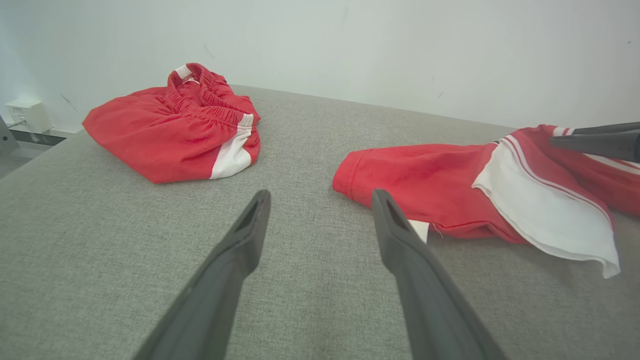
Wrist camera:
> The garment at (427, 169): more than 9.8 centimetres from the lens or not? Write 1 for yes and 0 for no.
1
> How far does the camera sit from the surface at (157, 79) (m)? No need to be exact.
0.66 metres from the camera.
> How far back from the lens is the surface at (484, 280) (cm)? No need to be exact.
I'd say 19 centimetres.
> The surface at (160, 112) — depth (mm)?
266 millimetres, roughly.
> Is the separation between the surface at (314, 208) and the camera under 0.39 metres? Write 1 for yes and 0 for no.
1
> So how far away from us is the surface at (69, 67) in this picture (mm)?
Its depth is about 654 millimetres.
